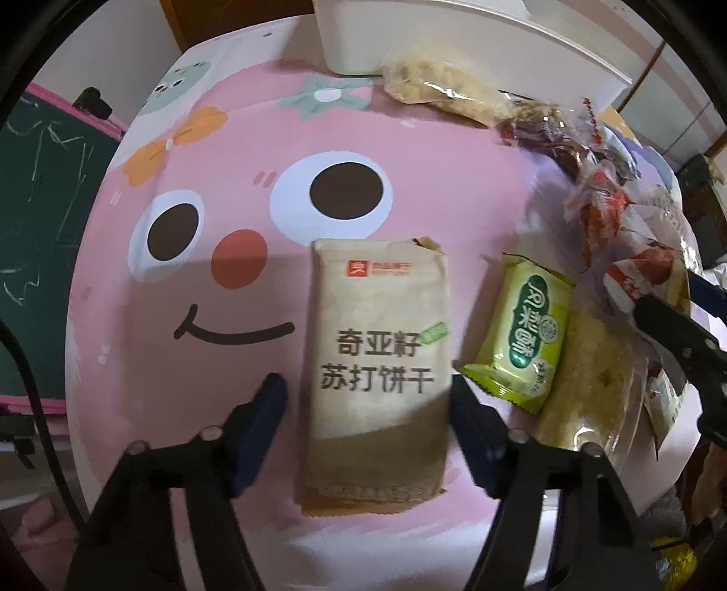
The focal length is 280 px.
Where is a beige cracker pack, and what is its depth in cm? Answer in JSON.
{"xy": [382, 374], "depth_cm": 10.8}
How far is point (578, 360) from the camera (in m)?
0.099
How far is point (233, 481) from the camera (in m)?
0.061
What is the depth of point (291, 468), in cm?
11.0
